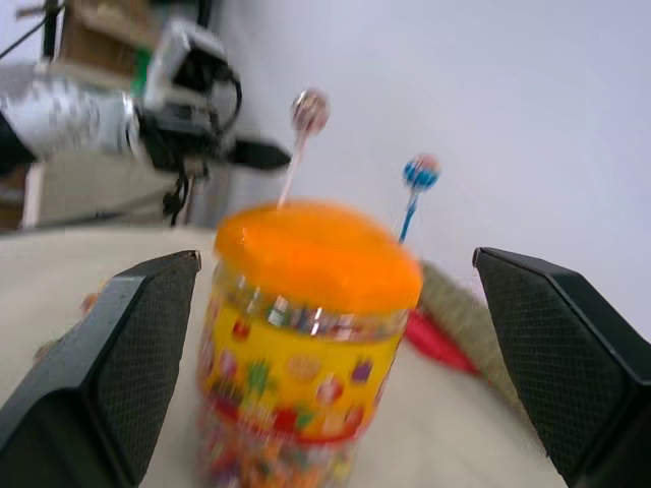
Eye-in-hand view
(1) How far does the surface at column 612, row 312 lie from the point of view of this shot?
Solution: 6 cm
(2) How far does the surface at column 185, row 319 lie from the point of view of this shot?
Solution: 9 cm
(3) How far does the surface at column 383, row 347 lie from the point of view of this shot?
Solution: 25 cm
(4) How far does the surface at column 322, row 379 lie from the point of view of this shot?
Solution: 24 cm
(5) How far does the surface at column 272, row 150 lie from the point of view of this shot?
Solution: 39 cm
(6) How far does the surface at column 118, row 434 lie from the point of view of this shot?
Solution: 6 cm
